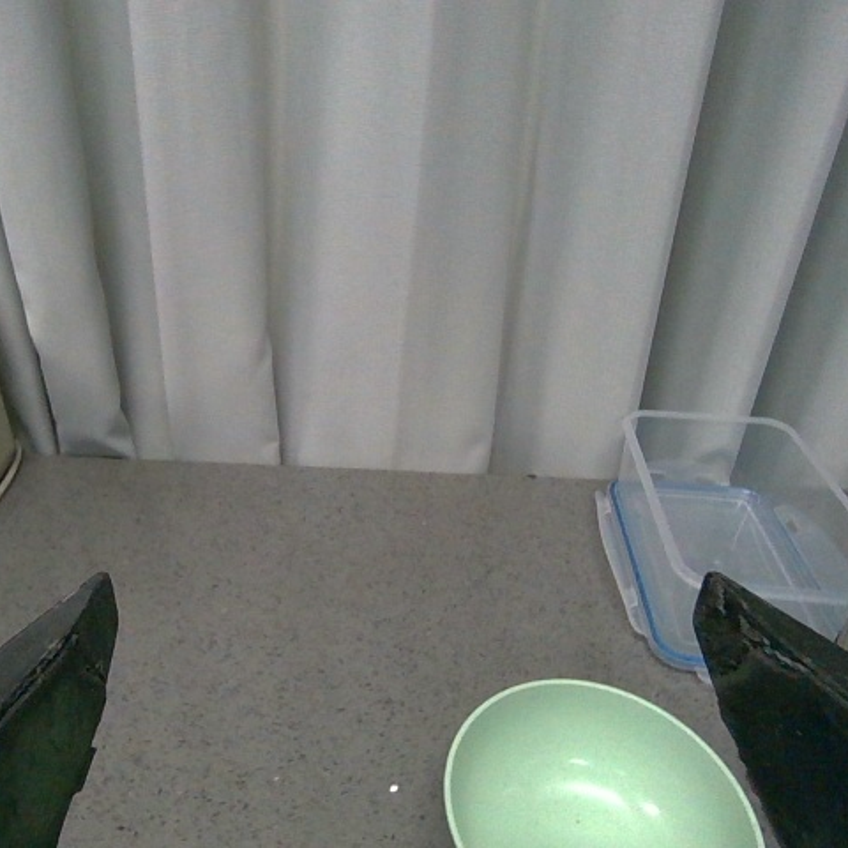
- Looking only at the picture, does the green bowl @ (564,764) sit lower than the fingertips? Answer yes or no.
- Yes.
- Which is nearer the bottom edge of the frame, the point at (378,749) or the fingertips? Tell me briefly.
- The point at (378,749) is nearer the bottom of the frame than the fingertips.
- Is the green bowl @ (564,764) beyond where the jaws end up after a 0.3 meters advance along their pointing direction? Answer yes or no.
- No
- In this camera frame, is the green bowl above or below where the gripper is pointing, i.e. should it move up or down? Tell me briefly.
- Move the hand down.
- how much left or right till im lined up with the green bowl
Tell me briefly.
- 0.113 meters right.
